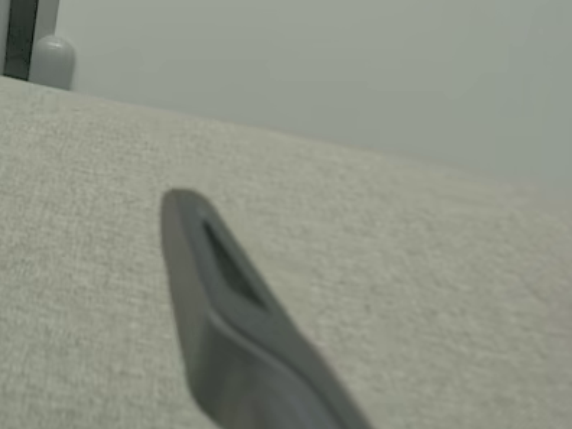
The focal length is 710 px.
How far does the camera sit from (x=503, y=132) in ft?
2.364

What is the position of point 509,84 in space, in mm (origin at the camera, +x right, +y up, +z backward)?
(178, 111, -696)

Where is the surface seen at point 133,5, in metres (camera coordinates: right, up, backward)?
(-0.130, 0.187, -0.614)

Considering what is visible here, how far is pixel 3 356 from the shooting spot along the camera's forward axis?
14.5 cm

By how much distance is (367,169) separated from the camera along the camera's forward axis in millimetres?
301

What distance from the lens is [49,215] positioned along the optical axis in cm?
19.6

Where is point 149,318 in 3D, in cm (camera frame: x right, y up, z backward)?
(-3.3, -2.6, -17.5)

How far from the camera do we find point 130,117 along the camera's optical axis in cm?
27.5

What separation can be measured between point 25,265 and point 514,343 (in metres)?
0.137

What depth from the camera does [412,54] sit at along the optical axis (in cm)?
67.0

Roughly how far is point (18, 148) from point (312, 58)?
463 mm

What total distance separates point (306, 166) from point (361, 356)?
0.108m

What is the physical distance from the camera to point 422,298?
22.7cm

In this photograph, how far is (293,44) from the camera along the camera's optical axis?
25.67 inches

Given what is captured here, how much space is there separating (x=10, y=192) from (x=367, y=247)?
115mm

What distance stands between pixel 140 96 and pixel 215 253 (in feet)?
1.930

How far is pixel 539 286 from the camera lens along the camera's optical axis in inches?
10.12
